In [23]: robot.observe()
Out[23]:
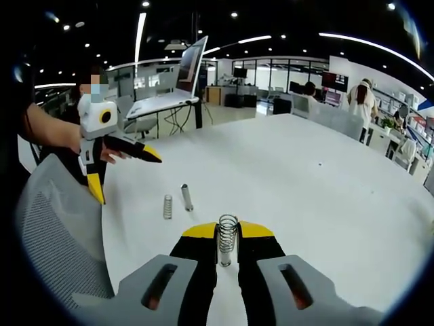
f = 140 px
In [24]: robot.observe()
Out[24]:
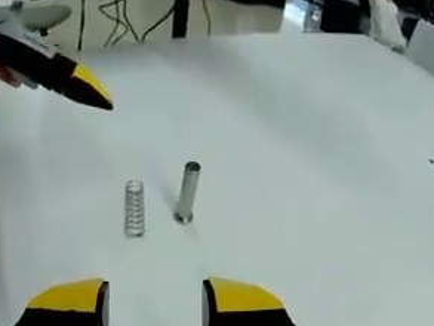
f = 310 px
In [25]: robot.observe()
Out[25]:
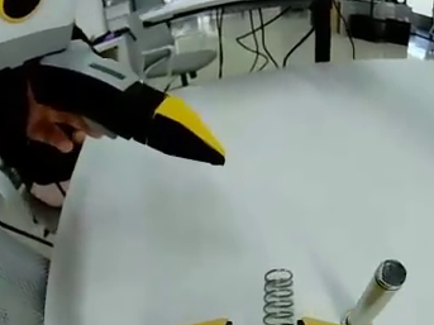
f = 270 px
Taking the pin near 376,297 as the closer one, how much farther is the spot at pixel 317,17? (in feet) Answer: By about 1.4ft.
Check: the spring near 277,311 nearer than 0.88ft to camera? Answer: Yep
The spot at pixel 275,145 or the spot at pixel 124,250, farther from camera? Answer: My answer is the spot at pixel 275,145.
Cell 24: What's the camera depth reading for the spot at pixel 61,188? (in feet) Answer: It's 0.8ft away.
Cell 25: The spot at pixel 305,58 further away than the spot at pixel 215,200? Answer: Yep
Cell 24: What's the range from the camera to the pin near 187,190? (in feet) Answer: Roughly 0.8ft.
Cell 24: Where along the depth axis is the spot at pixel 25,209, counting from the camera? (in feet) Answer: The spot at pixel 25,209 sits about 0.7ft away.
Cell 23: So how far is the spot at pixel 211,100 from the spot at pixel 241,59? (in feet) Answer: The distance is about 8.2ft.
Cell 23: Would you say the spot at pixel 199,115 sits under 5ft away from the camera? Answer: Yep
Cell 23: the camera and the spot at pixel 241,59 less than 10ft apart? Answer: Nope
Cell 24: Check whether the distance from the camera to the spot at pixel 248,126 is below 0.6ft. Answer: Nope
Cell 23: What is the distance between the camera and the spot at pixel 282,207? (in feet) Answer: 0.8ft.
